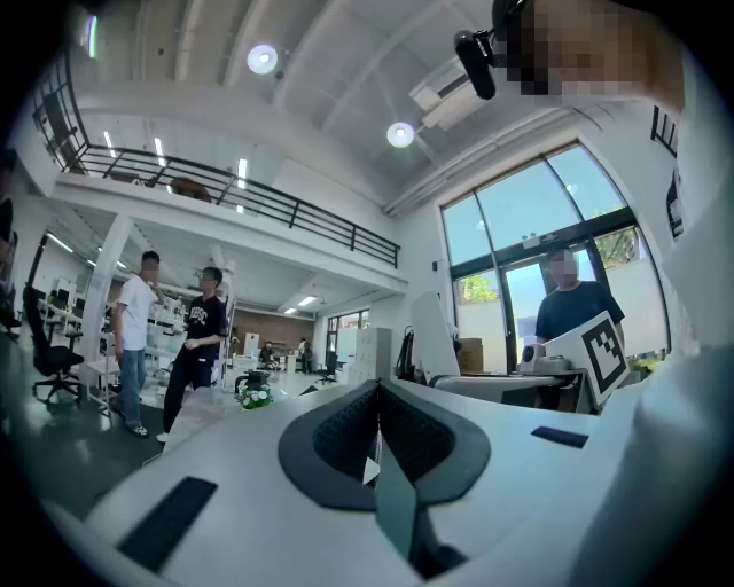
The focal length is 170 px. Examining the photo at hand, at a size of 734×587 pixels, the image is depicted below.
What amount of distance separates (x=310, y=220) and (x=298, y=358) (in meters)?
4.743

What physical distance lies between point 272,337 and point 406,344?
4852mm

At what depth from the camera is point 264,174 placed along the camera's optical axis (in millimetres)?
3370

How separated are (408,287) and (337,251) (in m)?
1.969

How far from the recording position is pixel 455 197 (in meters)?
3.830

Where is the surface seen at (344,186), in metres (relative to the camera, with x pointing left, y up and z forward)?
(0.701, 2.869, 4.138)

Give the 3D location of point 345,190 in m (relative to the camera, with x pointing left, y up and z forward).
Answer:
(0.657, 2.691, 4.090)

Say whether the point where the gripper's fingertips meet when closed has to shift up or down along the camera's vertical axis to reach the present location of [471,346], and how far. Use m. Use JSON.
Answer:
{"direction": "down", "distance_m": 0.887}

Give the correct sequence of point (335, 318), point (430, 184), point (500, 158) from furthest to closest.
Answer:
point (335, 318) → point (430, 184) → point (500, 158)

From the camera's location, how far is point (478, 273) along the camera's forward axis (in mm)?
3191

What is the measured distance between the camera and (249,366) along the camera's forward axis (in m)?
3.939

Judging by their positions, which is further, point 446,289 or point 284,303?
point 284,303

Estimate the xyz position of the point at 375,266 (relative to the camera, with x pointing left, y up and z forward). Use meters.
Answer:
(-0.099, 0.603, 3.733)

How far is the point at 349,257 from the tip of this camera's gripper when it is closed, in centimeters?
333.8

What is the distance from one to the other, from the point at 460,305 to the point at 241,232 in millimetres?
4183

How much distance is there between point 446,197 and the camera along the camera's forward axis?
3.880m

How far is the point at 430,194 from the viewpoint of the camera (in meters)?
4.131

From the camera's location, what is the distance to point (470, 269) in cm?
329.2

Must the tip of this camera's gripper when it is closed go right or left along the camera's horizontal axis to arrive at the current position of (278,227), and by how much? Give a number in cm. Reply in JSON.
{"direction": "left", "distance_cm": 151.8}

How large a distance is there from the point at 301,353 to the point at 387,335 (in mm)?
3386

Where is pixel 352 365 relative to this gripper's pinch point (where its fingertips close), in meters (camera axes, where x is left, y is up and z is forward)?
(0.524, -1.943, 4.533)

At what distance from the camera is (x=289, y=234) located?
8.622 ft

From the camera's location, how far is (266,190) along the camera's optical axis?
270.9 cm

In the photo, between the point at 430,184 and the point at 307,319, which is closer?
the point at 430,184

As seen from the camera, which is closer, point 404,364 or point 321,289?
point 404,364

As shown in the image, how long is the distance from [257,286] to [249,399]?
463.4 cm

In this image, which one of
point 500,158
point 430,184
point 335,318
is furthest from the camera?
point 335,318
